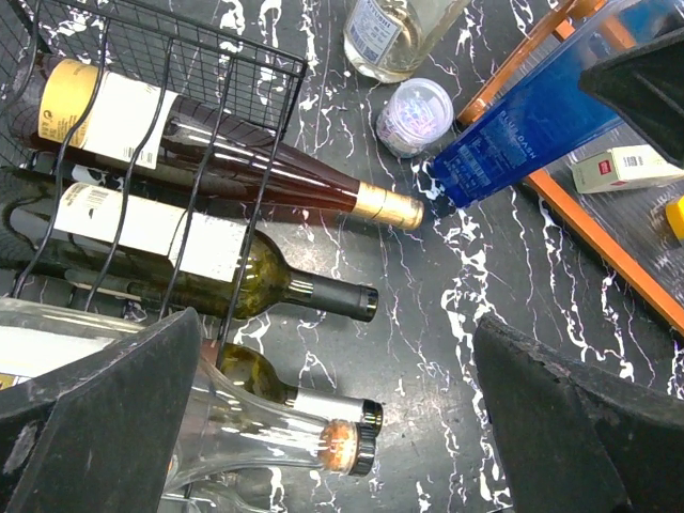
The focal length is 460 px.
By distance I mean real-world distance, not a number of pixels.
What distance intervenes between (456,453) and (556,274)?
8.47 inches

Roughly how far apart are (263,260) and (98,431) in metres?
0.265

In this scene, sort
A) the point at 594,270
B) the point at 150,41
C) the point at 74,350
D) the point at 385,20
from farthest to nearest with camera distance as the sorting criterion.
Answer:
1. the point at 594,270
2. the point at 150,41
3. the point at 385,20
4. the point at 74,350

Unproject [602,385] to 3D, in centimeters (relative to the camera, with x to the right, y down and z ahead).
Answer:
(4.8, 2.4, 8.5)

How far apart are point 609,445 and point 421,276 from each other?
0.383 m

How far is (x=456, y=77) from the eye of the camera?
0.500 m

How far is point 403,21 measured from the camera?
394 mm

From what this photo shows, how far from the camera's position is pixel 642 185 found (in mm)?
492

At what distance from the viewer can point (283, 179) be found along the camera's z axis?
1.212ft

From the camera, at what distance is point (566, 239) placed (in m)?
0.504

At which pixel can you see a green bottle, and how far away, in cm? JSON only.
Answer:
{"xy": [218, 268], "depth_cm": 32.2}

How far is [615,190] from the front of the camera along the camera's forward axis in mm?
518

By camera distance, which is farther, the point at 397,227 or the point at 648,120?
the point at 397,227

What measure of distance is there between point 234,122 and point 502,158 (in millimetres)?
215

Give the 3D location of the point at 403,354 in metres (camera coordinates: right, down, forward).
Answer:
(0.058, 0.093, 0.437)

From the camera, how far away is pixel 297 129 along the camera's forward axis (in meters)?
0.445

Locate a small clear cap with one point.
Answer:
[414,112]

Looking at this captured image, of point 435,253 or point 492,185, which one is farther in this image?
point 435,253

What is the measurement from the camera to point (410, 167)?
46.9 centimetres
